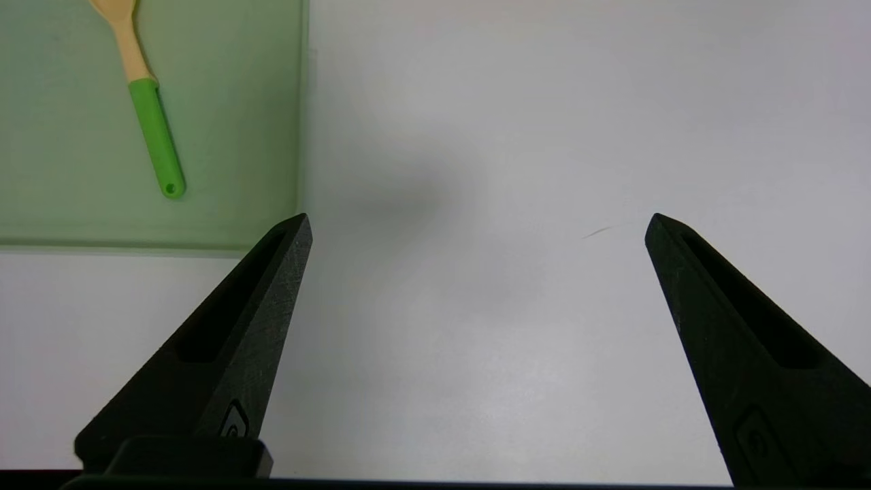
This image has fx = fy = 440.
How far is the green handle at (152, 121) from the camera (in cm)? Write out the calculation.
Physical size ≈ 7.8 cm
Edge pixels: (141, 79), (174, 198)
Size in the image = √((174 - 141)² + (198 - 79)²) = 123 px
Depth = focal length · physical size / size in the image = 440 · 7.8 / 123 = 27.9 cm
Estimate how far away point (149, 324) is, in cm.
29.0
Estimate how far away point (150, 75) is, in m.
0.284
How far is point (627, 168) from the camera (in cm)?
30.4
